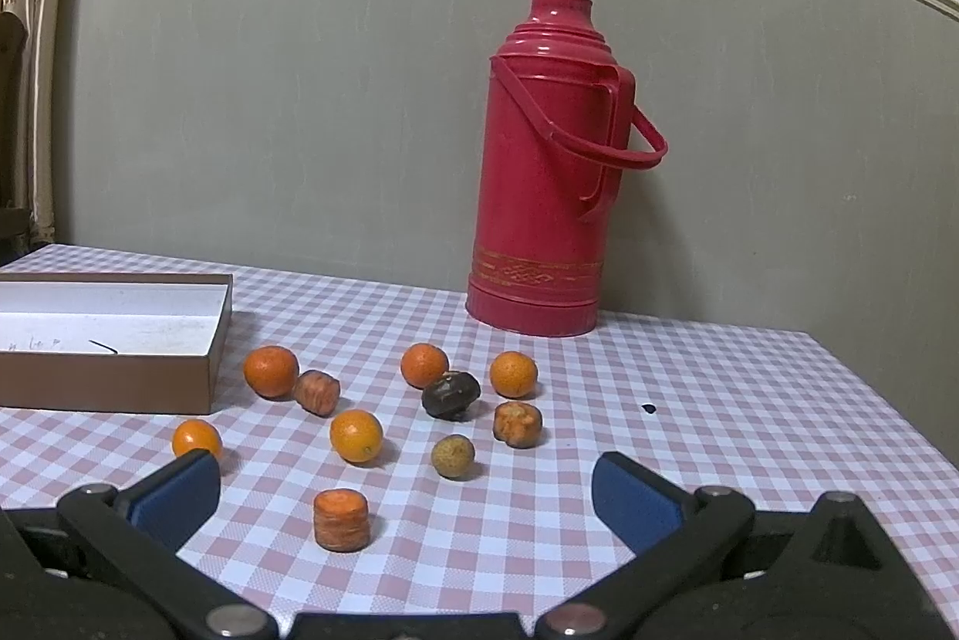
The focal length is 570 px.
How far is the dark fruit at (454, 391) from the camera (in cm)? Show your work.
Actual span: about 4.2 cm
Edge pixels: (430, 416), (471, 375)
Span in the image = sqrt((471 - 430)^2 + (416 - 375)^2) = 58 px
Depth = focal length * actual span / span in the image = 570 * 4.2 / 58 = 41.3 cm
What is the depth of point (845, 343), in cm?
65.5
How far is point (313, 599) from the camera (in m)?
0.235
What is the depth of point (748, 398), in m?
0.461
